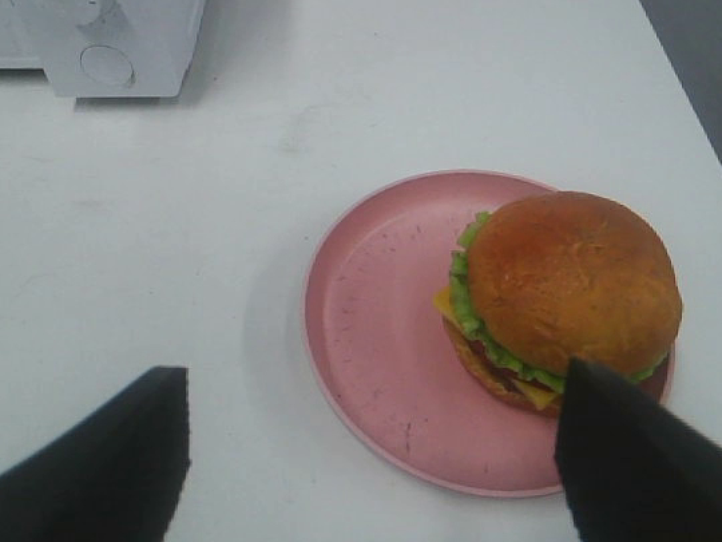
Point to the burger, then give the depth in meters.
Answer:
(564, 293), 0.307 meters

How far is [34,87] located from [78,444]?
0.53m

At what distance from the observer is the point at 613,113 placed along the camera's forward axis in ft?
1.72

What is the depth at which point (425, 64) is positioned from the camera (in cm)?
55.8

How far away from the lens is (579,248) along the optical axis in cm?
31.0

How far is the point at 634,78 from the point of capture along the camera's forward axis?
54.9cm

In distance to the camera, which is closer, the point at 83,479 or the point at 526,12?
the point at 83,479

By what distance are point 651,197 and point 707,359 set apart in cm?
12.9

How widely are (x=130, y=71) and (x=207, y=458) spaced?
287mm

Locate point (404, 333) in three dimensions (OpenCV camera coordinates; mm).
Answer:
(26, 37, 397)

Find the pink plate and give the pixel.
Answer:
(376, 332)

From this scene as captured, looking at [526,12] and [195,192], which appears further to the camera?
[526,12]

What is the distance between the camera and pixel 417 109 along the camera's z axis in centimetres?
52.5

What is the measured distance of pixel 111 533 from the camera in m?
0.09

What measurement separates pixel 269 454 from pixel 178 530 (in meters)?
0.06

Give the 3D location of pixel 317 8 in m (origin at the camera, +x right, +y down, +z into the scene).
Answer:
(-0.040, -0.241, 0.607)

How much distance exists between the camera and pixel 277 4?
611 mm

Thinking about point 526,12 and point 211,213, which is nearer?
point 211,213

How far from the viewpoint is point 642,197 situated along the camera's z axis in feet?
1.54
